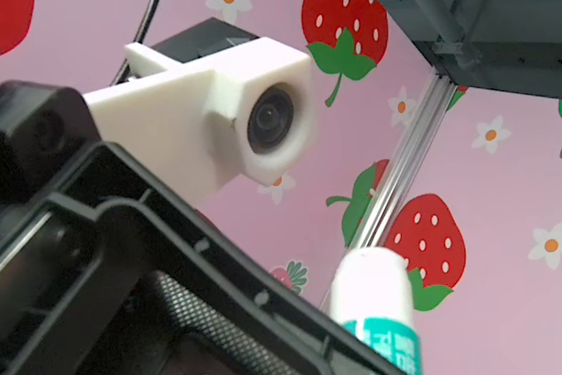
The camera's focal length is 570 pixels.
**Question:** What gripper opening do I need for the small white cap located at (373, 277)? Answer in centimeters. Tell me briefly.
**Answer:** About 1.6 cm, judging by the image.

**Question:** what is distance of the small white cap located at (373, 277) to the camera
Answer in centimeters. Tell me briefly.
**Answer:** About 11.5 cm from the camera.

